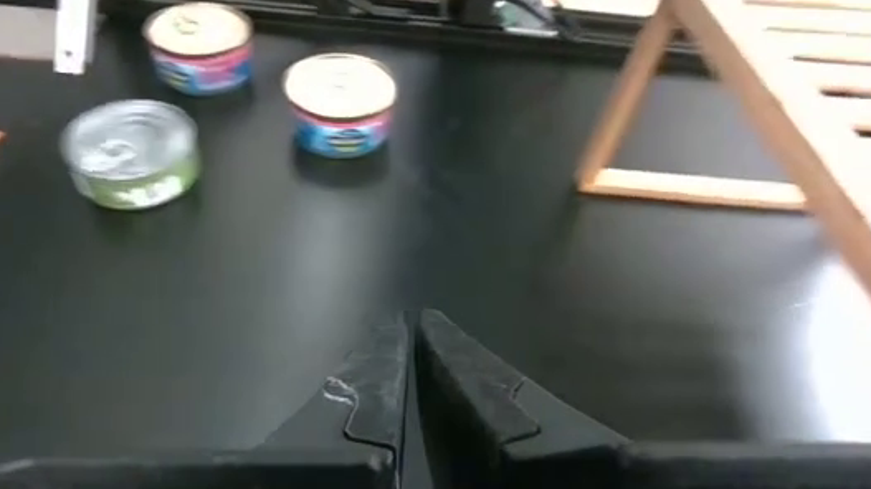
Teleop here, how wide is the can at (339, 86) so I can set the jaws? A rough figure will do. About 7 centimetres
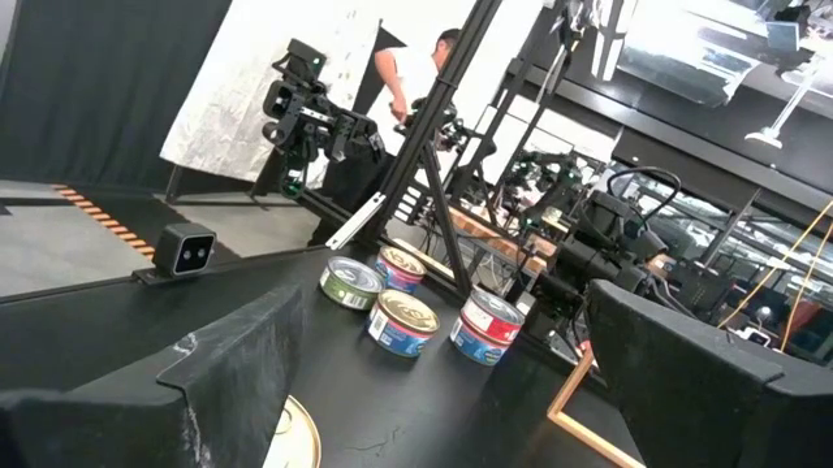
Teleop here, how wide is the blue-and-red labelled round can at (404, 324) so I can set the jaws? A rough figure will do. About 8 centimetres
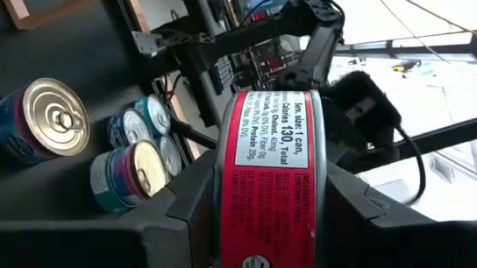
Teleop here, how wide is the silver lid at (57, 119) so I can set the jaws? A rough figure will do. About 8 centimetres
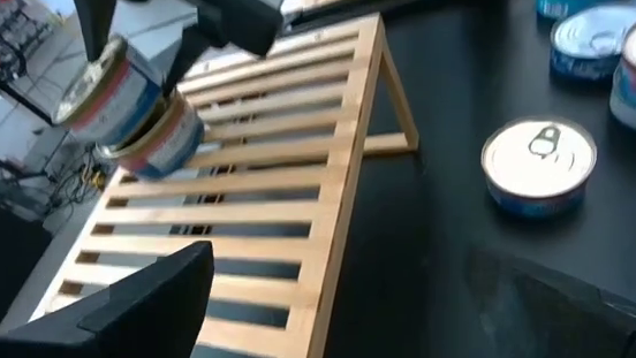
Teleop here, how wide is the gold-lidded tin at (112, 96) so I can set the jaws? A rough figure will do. About 8 centimetres
